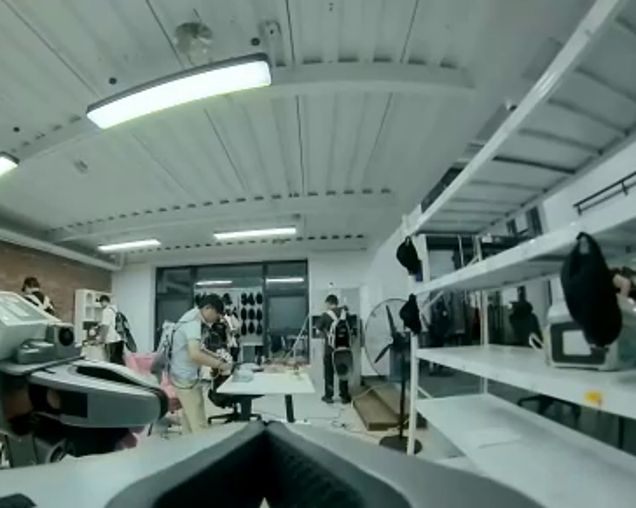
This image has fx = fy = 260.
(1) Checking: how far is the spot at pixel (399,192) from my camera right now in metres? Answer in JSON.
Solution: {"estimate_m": 3.46}
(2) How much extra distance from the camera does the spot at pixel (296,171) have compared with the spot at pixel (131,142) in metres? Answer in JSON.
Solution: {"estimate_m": 0.94}
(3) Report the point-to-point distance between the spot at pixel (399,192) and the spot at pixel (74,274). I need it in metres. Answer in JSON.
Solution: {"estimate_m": 5.76}
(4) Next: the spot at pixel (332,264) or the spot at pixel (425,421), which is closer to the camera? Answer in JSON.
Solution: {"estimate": "spot at pixel (425,421)"}
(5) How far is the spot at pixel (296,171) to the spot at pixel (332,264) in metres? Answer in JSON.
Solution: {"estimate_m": 2.40}
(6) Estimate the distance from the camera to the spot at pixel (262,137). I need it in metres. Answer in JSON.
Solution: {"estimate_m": 2.32}
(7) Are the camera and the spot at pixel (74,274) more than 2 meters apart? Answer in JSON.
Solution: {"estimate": true}
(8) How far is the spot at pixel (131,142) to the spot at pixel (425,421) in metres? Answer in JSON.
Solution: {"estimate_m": 4.15}
